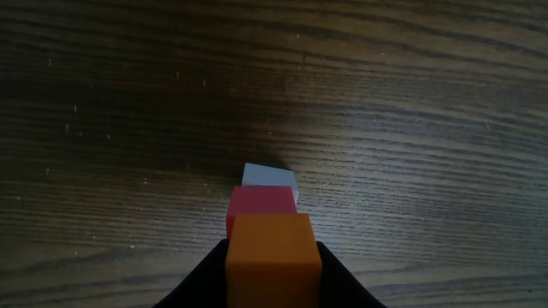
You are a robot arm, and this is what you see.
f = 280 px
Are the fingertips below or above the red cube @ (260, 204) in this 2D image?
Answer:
below
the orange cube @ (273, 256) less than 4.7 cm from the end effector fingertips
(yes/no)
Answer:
yes
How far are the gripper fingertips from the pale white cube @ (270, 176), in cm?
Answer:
5.0 cm
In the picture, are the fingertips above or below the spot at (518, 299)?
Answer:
above
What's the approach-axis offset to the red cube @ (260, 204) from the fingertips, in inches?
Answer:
0.8 in
